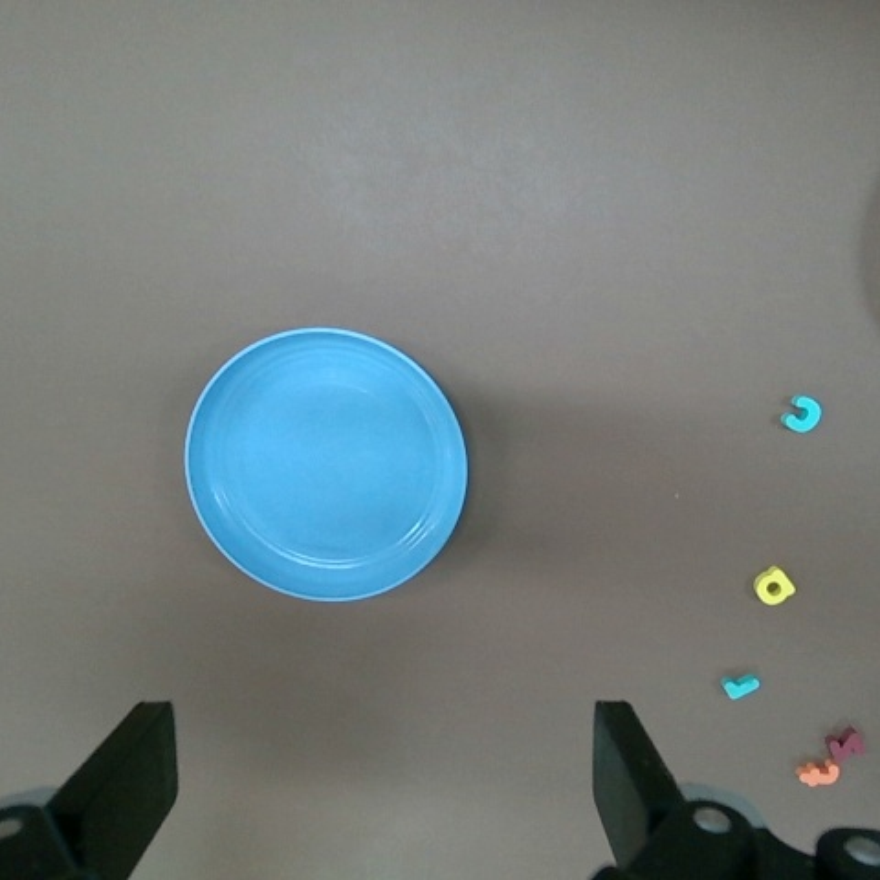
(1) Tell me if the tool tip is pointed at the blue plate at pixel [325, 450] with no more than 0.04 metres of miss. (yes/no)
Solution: No
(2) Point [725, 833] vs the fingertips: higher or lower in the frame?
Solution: Lower
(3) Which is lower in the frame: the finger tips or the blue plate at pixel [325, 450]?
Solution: The finger tips
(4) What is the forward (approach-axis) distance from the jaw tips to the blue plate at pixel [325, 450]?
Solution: ~13.9 inches
